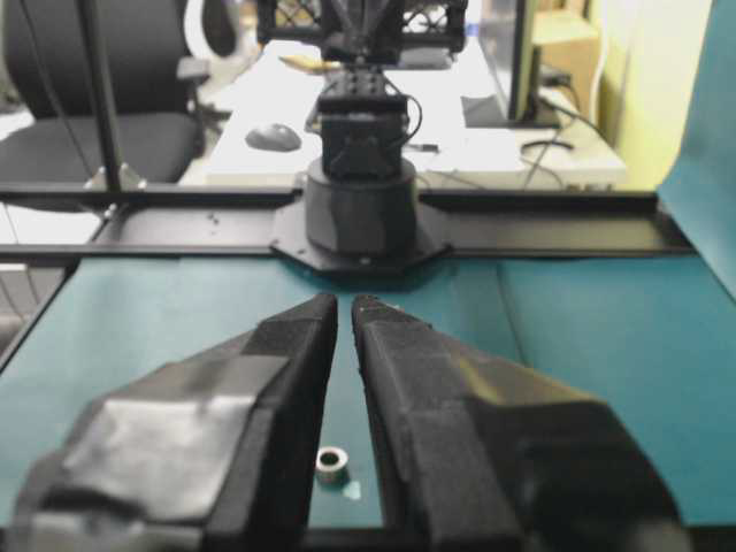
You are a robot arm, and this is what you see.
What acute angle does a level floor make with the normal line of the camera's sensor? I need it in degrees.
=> 29°
